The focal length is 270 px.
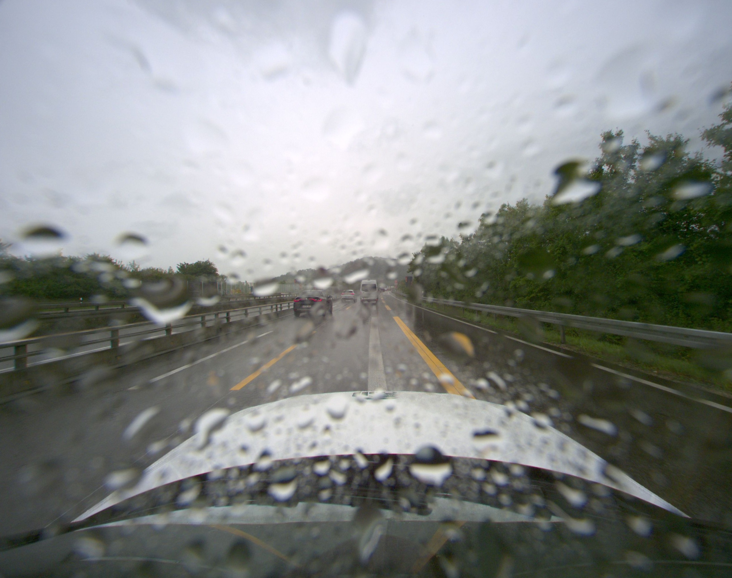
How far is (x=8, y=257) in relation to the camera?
2957 cm

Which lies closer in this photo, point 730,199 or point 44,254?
point 730,199

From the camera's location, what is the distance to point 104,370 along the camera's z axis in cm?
540

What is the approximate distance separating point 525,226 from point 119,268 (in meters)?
60.7

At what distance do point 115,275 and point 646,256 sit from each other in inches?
2361

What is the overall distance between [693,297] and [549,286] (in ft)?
21.0

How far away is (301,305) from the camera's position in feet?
48.9

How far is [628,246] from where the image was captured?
9.49m

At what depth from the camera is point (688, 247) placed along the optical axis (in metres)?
9.03

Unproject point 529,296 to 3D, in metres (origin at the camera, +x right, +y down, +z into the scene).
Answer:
(8.73, 0.52, 15.09)

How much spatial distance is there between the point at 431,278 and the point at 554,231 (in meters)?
27.7

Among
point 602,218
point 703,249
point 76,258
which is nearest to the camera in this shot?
point 703,249

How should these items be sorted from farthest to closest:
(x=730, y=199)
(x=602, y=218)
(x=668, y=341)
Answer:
(x=602, y=218) → (x=730, y=199) → (x=668, y=341)

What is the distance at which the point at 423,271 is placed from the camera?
1897 inches

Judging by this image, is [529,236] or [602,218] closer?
[602,218]

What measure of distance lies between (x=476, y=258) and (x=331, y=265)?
49.6 metres

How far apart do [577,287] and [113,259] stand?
65.5 m

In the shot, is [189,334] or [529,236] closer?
[189,334]

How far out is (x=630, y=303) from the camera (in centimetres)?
939

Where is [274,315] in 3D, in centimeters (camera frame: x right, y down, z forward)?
(-522, 150, 1482)

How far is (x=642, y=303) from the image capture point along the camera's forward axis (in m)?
8.87

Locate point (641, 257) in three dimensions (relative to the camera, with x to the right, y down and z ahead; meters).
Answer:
(8.77, -0.96, 8.90)

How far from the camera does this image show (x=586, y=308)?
437 inches
